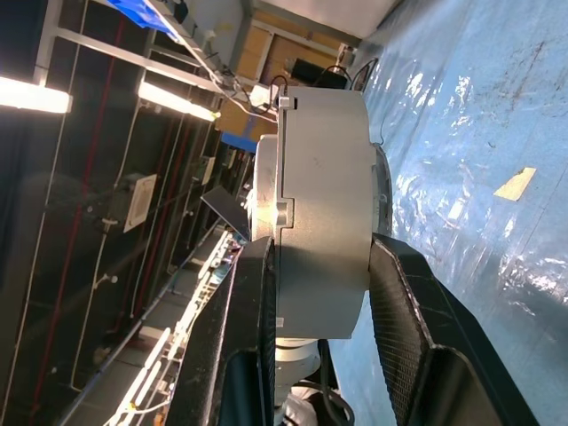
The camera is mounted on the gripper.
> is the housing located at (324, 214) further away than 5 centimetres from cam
Yes
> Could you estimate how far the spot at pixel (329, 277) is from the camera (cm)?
It's about 9.5 centimetres away.
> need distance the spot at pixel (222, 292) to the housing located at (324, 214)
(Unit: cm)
Around 3.5 centimetres.
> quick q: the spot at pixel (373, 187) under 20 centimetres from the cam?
Yes
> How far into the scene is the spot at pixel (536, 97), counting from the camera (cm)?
I'd say 24.6 centimetres.
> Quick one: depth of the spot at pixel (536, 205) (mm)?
Roughly 210 millimetres from the viewpoint.
